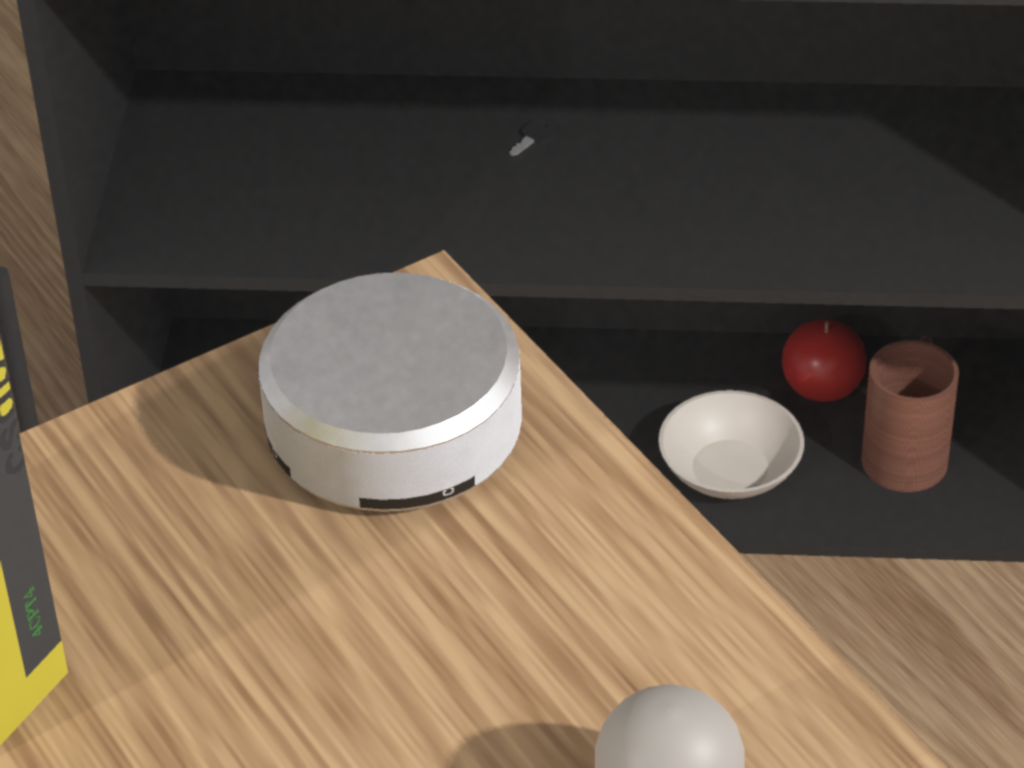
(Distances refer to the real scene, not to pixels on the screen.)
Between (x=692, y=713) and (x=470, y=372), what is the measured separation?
16.2 centimetres

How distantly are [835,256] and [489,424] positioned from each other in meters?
1.060

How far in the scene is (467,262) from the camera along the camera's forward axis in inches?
75.44

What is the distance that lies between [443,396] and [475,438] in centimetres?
1.7

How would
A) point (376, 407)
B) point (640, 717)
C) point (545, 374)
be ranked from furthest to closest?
point (545, 374) → point (376, 407) → point (640, 717)

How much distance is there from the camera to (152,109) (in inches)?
80.73

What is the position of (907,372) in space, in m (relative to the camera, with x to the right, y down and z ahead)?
(0.300, -0.009, 2.096)

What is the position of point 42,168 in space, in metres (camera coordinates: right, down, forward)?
(-0.412, -0.189, 2.423)

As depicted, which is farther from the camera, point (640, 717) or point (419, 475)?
point (419, 475)

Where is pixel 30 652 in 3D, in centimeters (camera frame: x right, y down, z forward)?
(-14.3, 8.0, 82.1)

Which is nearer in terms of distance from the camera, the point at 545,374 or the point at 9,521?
the point at 9,521

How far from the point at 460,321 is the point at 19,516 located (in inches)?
7.07

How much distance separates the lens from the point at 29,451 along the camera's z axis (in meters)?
0.917

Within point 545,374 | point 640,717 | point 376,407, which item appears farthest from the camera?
point 545,374

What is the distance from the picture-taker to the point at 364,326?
0.905m

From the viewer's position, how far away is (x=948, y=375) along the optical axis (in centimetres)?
207.1

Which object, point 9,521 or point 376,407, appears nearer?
point 9,521

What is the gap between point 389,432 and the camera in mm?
869

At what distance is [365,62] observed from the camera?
206.9cm

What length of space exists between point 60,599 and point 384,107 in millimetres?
1210

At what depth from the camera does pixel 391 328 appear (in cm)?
90.4

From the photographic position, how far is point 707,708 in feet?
2.553

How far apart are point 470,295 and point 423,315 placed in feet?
0.059
